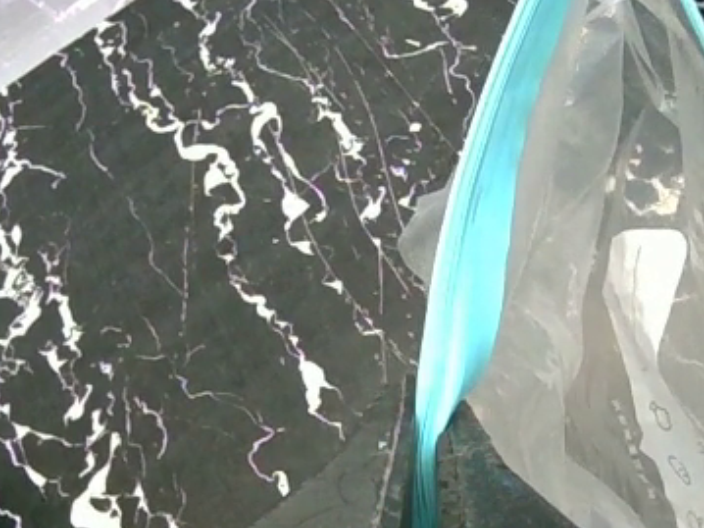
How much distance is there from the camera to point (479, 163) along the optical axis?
0.097 meters

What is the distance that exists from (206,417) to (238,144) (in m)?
0.172

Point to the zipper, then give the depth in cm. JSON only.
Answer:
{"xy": [487, 220], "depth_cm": 9.6}

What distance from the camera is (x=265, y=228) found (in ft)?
1.564

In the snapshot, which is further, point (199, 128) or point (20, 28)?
point (20, 28)

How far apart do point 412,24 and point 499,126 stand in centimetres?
43.5

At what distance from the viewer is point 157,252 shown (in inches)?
19.60

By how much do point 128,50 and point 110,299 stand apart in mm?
201

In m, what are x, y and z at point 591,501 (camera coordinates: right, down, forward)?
(0.069, 0.068, 0.236)

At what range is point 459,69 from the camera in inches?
19.00

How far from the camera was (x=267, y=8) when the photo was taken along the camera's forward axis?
572 millimetres

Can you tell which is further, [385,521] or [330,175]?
[330,175]

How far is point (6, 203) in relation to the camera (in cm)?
57.0

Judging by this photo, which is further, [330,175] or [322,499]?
[330,175]

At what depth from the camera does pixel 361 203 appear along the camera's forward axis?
460 mm

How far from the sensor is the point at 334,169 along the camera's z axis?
1.572ft

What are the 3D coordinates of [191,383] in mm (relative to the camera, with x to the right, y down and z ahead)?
(-81, 62, 442)

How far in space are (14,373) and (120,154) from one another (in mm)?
150
